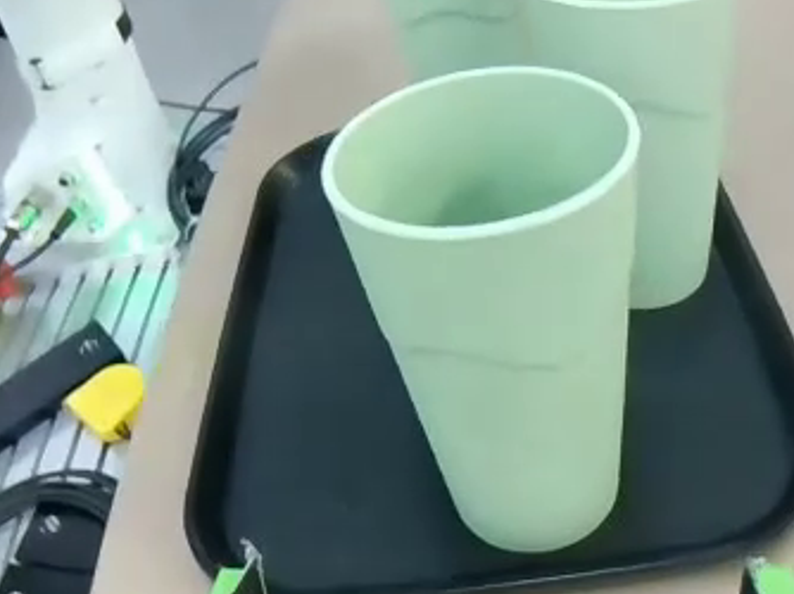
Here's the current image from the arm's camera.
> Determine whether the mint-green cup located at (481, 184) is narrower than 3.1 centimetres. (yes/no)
No
